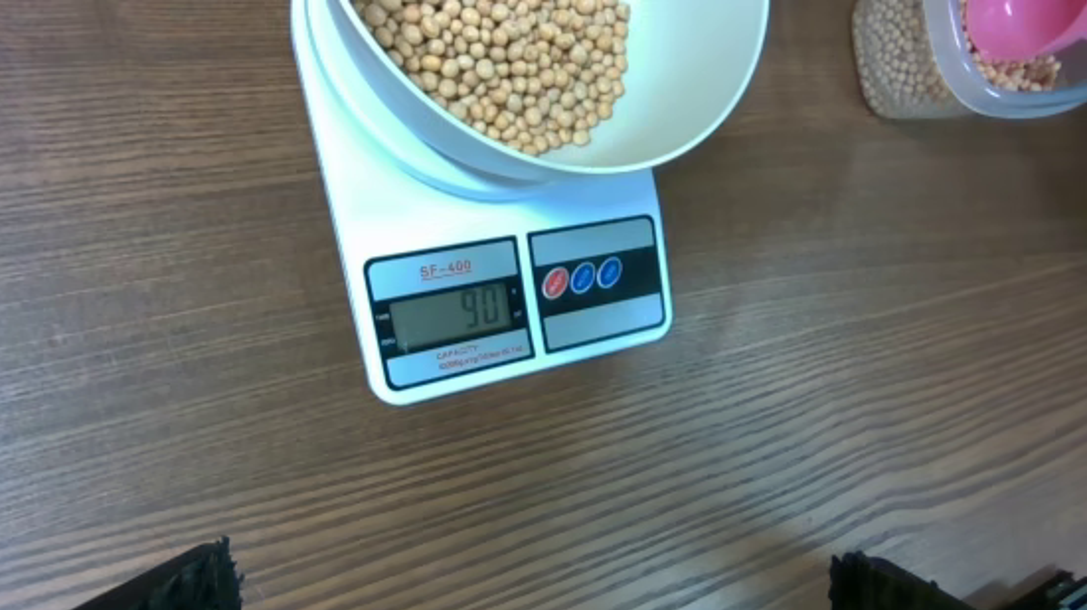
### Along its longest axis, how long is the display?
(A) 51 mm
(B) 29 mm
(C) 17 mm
A

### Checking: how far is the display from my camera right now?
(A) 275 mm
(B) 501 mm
A

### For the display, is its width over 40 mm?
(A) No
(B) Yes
A

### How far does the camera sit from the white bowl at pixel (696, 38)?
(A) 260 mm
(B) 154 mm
A

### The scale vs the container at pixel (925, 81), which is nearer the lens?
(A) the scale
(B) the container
A

